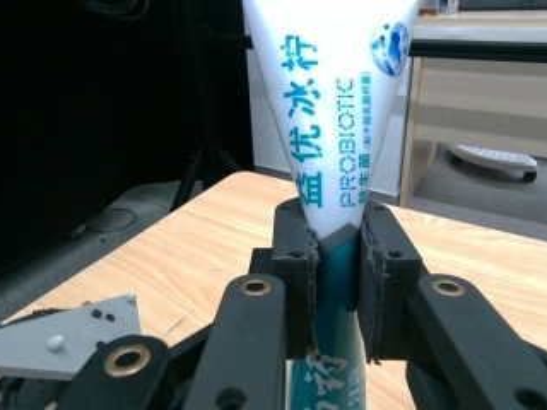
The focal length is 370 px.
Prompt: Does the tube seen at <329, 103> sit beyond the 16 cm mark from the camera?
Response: no

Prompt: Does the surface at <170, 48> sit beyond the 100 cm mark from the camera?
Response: yes

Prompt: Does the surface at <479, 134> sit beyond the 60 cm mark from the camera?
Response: yes

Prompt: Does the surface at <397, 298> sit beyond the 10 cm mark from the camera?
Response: no

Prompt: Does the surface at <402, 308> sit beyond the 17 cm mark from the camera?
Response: no

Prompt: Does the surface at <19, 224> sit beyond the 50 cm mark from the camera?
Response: yes

